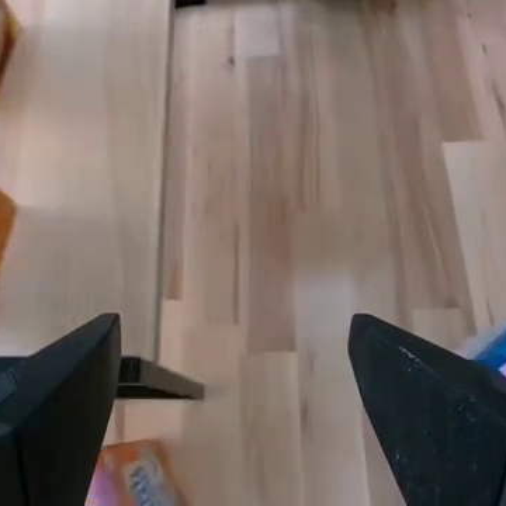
I need to know whether the orange box near (132, 482) is less than 9.7 cm from the hand's fingertips.
1) No
2) Yes
Answer: 1)
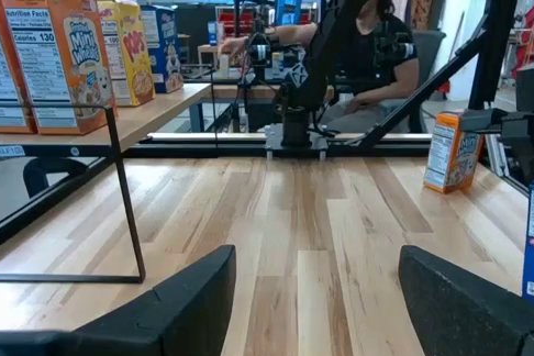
I need to know whether the cereal box near (54, 25) is less than 13 cm from the hand's fingertips.
1) No
2) Yes
Answer: 1)
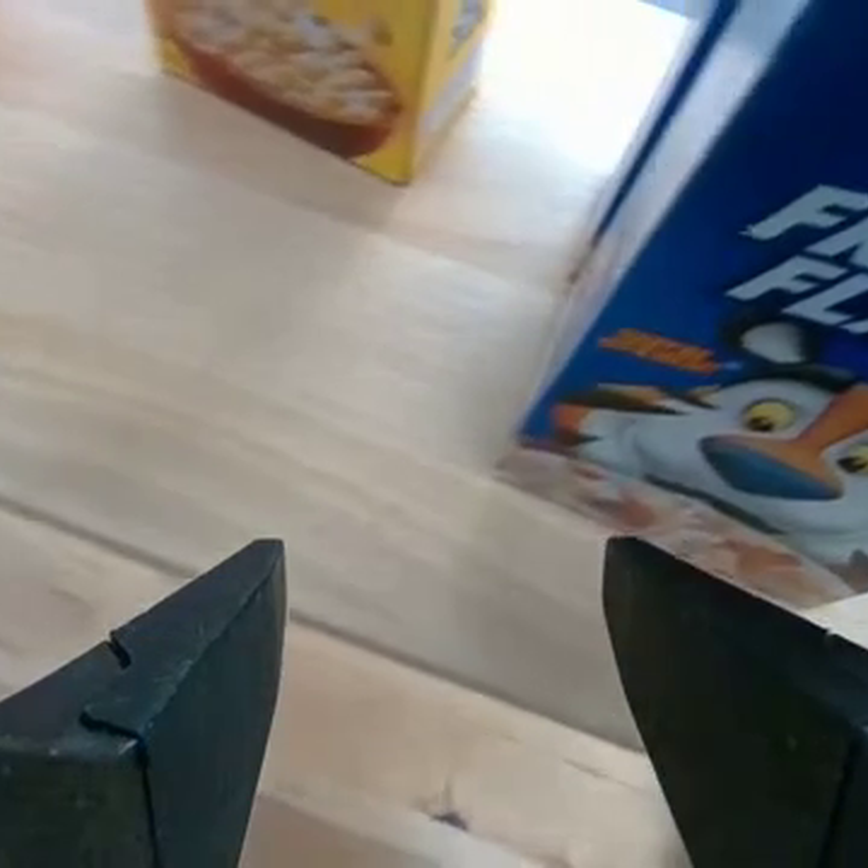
I need to know whether the yellow box near (353, 71) is less than 5 cm from the hand's fingertips.
1) No
2) Yes
Answer: 1)
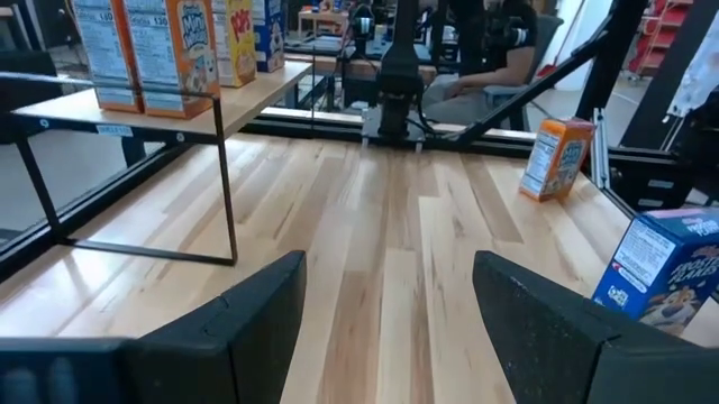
I need to know whether the yellow cereal box near (233, 33) is less than 80 cm from the hand's fingertips.
1) Yes
2) No
Answer: 1)
